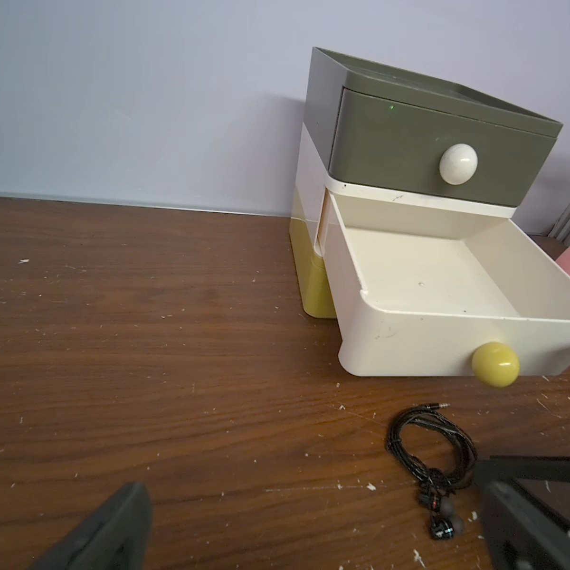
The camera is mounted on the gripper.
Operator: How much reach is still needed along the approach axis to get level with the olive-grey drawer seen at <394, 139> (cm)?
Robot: Roughly 22.4 cm.
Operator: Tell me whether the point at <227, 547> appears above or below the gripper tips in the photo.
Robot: Below.
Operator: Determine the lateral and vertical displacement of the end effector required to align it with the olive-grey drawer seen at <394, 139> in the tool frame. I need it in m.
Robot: Right by 0.057 m / up by 0.086 m.
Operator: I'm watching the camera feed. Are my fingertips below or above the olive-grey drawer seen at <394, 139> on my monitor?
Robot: Below.
